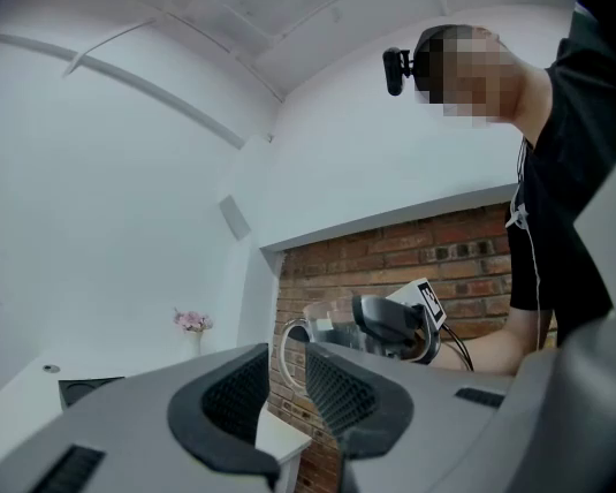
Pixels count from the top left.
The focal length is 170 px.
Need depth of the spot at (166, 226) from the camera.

Around 25.6 inches.

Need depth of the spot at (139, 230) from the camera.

Around 21.7 inches.

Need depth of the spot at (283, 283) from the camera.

Around 34.9 inches.

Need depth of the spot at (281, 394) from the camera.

Around 24.8 inches.

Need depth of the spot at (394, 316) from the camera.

Around 5.8 inches.

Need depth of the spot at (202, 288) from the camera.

Around 28.6 inches.

